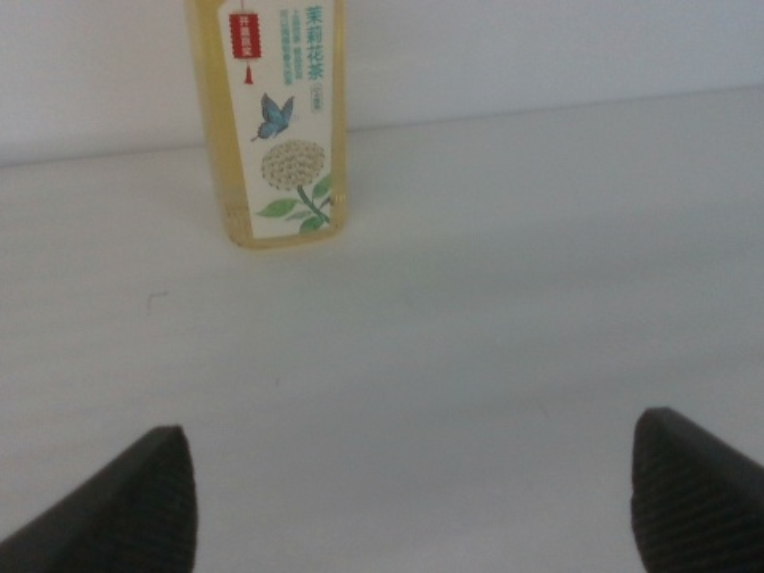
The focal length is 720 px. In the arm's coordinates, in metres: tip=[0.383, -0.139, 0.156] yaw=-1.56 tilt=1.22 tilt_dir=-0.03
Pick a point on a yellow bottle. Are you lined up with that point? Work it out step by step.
Yellow bottle: pixel (276, 118)
Where the gripper would land if lowered vertically: below the image
Error right in the image ≈ -0.048 m
Error up in the image ≈ 0.212 m
Image right, in the arm's axes = (cos(yaw), sin(yaw)) = (cos(-1.56), sin(-1.56)) = (0.011, -1.000)
Image up, in the arm's axes = (-sin(yaw), cos(yaw)) = (1.000, 0.011)
Move = error right × image right + error up × image up = -0.048 × (0.011, -1.000) + 0.212 × (1.000, 0.011) = (0.211, 0.050) m
New position = tip + move = (0.383, -0.139) + (0.211, 0.050) = (0.594, -0.089) m
Length of the move = √(0.211² + 0.050²) = 0.217 m
Lined up (within 0.02 m)? 0.217 ≥ 0.02, so no
